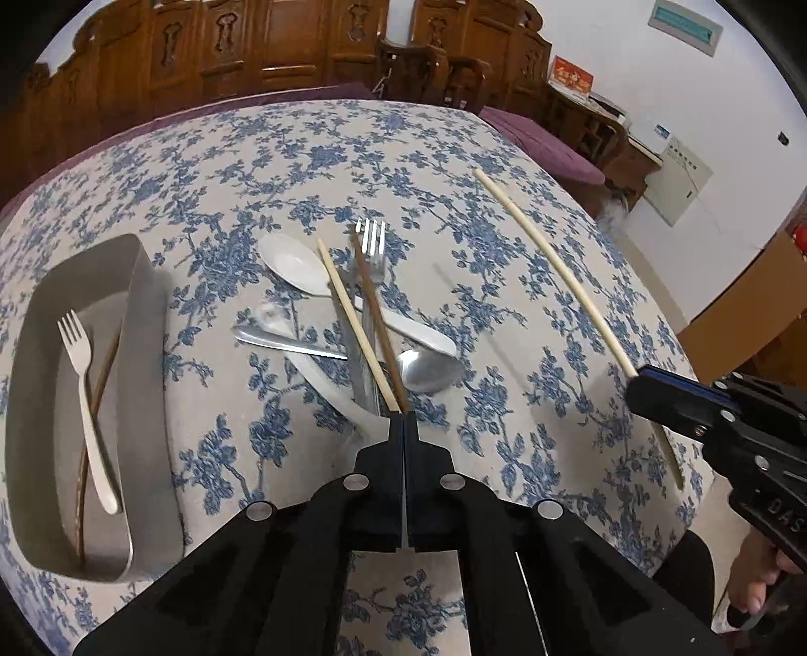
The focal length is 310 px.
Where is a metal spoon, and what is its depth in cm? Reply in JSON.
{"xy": [427, 372], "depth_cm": 18.8}
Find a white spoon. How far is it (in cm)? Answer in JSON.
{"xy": [287, 256], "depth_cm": 20.9}
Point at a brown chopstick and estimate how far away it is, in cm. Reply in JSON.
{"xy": [371, 297], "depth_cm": 20.1}
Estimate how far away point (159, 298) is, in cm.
16.3
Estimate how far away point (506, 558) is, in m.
0.052
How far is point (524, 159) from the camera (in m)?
0.444
